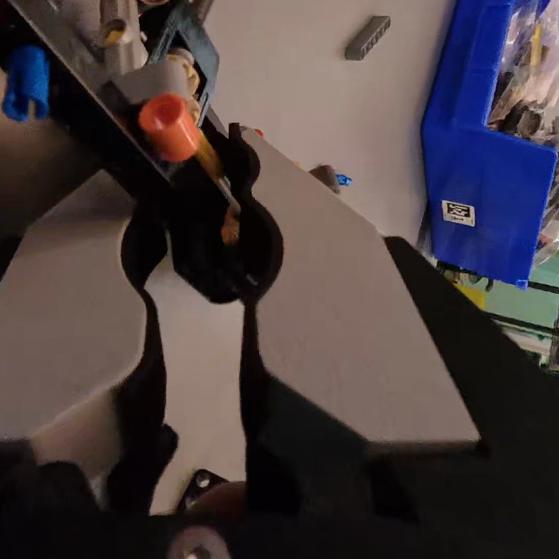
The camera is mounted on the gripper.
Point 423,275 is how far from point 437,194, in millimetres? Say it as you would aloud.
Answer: Five hundred three millimetres.
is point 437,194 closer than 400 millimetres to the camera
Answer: No.
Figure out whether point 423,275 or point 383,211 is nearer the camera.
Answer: Point 423,275.
